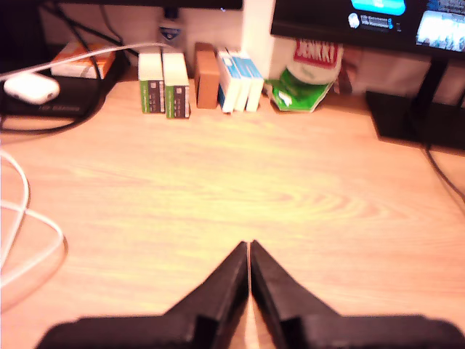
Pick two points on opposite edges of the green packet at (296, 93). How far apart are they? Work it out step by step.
Actual span ≈ 8.6 cm
Edge pixels: (271, 86), (320, 101)
Span in pixels = √((320 − 271)² + (101 − 86)²) = 51 px
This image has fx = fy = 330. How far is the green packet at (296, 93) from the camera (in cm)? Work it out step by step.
Distance from the camera = focal length × actual span ÷ span in pixels = 330 × 8.6 ÷ 51 = 55.6 cm
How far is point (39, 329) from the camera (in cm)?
21.0
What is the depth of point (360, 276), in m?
0.275
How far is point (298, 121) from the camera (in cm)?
49.3
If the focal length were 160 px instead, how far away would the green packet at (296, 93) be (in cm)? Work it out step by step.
Distance from the camera = focal length × actual span ÷ span in pixels = 160 × 8.6 ÷ 51 = 27.0 cm
